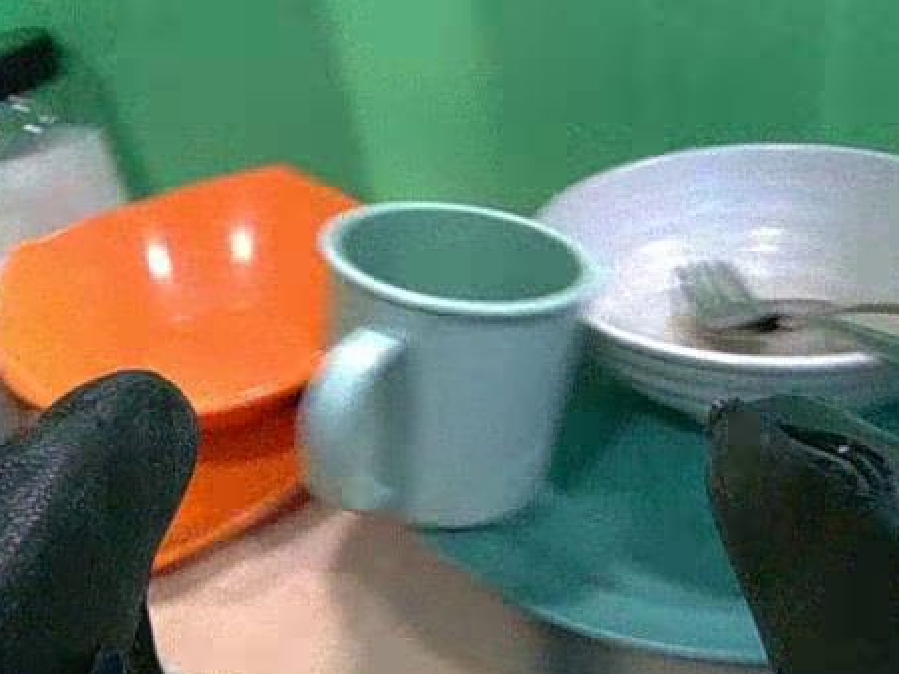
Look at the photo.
Q: What's the real length of the pale blue-green mug at (435,399), longest dimension?
A: 4.0 inches.
Q: what's the real distance the fork at (725,308) to the pale blue-green mug at (435,399)
A: 6.4 inches.
Q: Compare the depth of the plate at (612,558) and the white bowl at (823,222); which is closer to the camera?
A: The plate.
Q: whats closer to the camera the pale blue-green mug at (435,399) or the fork at (725,308)
A: The pale blue-green mug.
